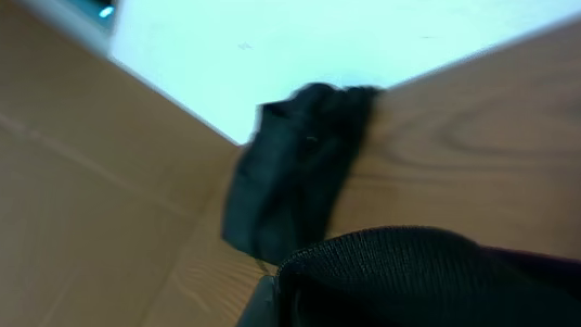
Query: In this picture, how far from the camera is the spot at pixel [108, 137] (inches)? Round it.
Result: 30 inches
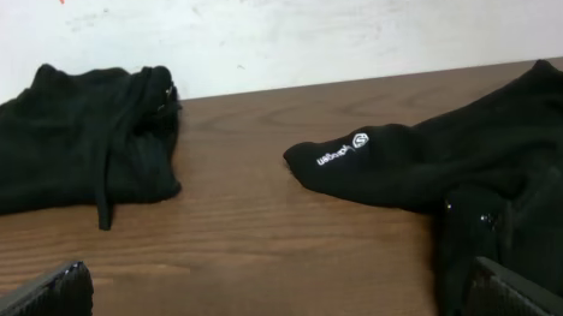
Query: In this picture, how far from the camera is the spot at pixel [25, 39] (inches)? Round it.
Result: 21 inches
